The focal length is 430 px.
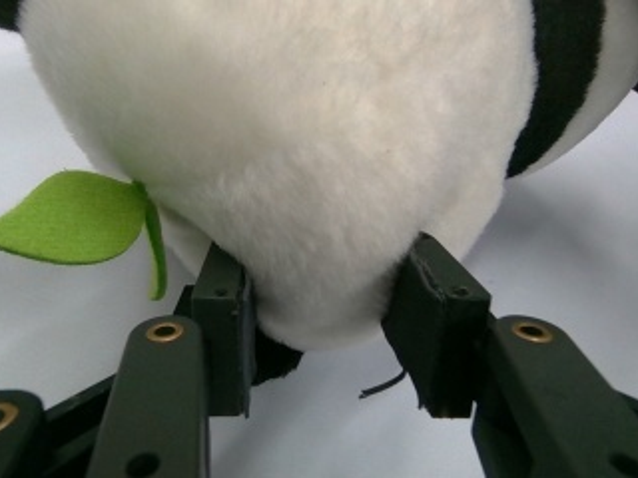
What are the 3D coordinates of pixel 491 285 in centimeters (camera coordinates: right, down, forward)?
(7.4, 2.0, 19.4)

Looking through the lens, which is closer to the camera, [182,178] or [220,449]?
[182,178]

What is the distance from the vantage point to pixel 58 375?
0.110 metres

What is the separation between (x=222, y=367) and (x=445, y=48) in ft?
0.279

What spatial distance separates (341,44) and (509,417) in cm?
7.3

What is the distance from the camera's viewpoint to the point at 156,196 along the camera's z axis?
0.295 feet

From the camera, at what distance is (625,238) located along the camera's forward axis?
10.12 inches

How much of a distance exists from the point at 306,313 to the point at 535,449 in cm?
4.8

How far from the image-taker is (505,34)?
0.112 metres

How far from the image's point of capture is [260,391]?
129 millimetres

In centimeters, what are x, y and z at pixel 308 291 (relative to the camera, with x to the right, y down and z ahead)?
(-0.2, 1.1, 8.9)

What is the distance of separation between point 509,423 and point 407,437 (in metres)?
0.077

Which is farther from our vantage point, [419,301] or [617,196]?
[617,196]

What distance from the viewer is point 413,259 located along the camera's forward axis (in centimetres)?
8.7

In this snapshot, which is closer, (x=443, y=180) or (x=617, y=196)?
(x=443, y=180)

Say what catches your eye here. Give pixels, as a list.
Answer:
- green felt leaf [64,218]

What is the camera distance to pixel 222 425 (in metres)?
0.119

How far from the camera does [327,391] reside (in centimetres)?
13.7
